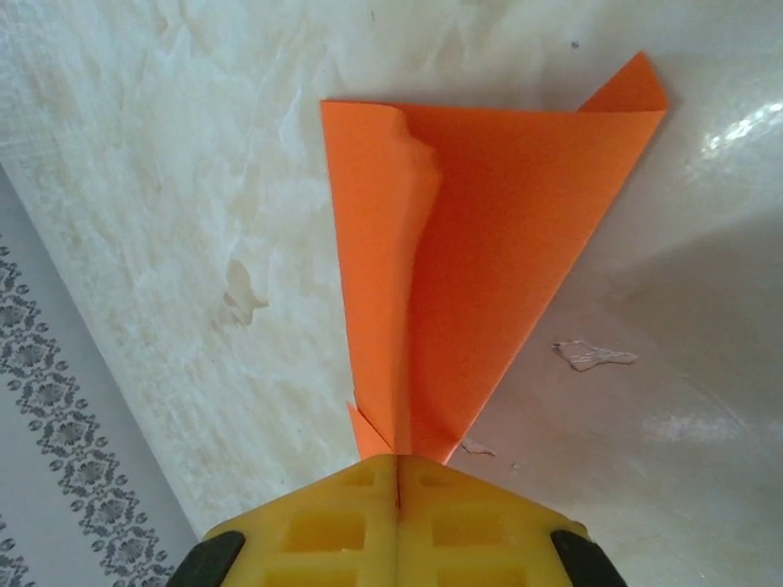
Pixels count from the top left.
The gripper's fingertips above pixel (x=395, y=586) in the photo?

yes

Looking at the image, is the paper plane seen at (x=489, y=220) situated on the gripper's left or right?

right

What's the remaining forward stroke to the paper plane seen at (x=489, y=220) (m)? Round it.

0.03 meters

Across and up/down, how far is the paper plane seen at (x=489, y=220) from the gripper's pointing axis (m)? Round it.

0.02 meters right, 0.04 meters up

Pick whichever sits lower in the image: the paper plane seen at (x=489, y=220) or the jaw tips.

the jaw tips

